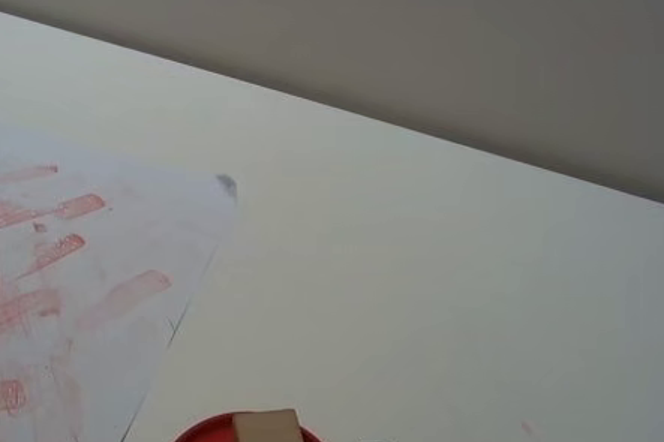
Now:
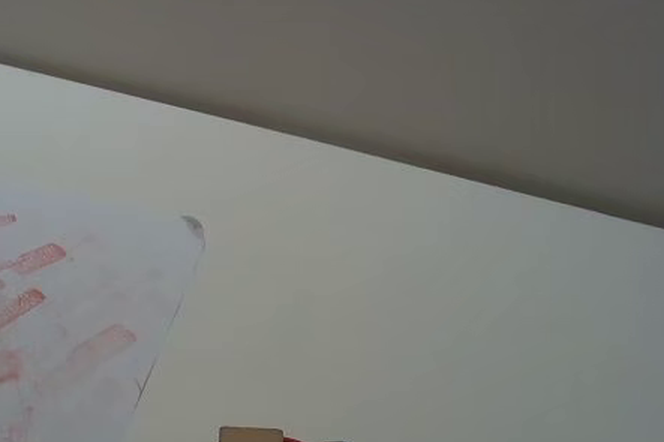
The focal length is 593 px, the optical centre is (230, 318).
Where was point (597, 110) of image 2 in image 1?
[624, 89]
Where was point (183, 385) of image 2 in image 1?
[214, 329]
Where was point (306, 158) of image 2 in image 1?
[337, 127]
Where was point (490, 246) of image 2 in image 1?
[512, 218]
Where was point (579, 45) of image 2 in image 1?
[610, 24]
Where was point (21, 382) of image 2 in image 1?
[62, 317]
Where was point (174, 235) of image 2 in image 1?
[208, 192]
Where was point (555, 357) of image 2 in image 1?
[569, 323]
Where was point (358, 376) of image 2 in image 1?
[380, 331]
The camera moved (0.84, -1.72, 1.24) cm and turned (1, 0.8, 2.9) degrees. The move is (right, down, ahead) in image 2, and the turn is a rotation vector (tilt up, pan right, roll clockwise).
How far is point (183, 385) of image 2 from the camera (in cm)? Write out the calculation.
In image 1: (214, 329)
Lens distortion: small
Corrected for the turn = (214, 329) rotated by (-1, -0.8, -2.9) degrees = (207, 340)
Parallax in y = 340 − 385 = -45 px
Pixels from centre = 340 − 318 = 22 px
Depth = (focal length × move down − pixels from centre × move ahead) ÷ parallax = (593 × (-1.72) − 22 × 1.24) ÷ (-45) = (-1019.96 − 27.28) ÷ (-45) = -1047.24 ÷ (-45) = 23.3 cm
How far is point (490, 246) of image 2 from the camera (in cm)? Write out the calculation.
In image 1: (512, 218)
Lens distortion: small
Corrected for the turn = (512, 218) rotated by (-1, -0.8, -2.9) degrees = (496, 215)
Parallax in y = 215 − 246 = -31 px
Pixels from centre = 215 − 318 = -103 px
Depth = (focal length × move down − pixels from centre × move ahead) ÷ parallax = (593 × (-1.72) − (-103) × 1.24) ÷ (-31) = (-1019.96 − (-127.72)) ÷ (-31) = -892.24 ÷ (-31) = 28.8 cm
